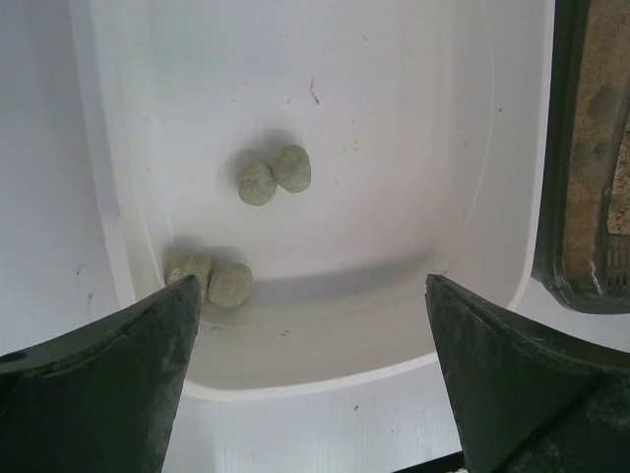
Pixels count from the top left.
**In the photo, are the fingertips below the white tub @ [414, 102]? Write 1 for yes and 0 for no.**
1

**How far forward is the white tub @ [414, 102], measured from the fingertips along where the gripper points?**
0.200 m

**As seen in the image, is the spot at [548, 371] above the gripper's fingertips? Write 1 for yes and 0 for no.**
0

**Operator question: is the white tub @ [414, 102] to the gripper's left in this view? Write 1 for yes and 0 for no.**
0

